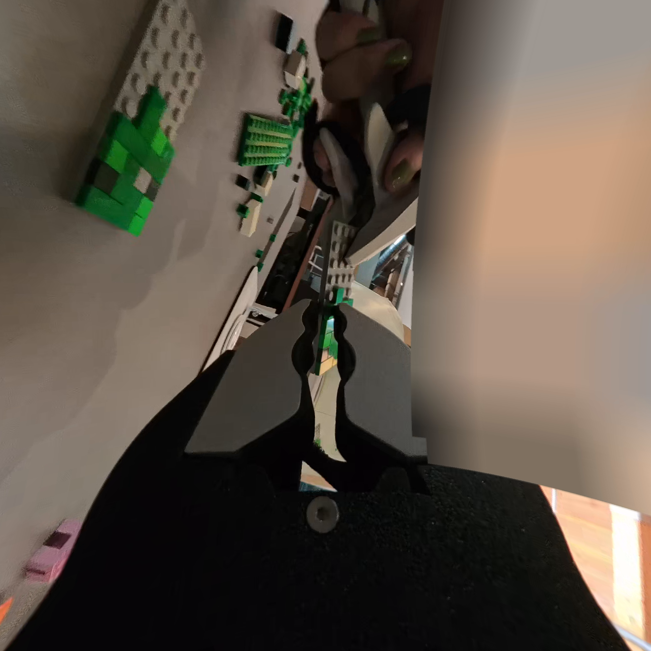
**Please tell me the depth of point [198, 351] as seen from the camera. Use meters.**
0.319 meters

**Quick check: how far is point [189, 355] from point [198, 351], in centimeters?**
3.2 centimeters

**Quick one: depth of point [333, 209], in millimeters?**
167 millimeters

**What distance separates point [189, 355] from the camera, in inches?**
11.3 inches

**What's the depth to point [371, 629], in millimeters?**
38 millimeters

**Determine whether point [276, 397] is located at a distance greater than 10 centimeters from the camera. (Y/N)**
N

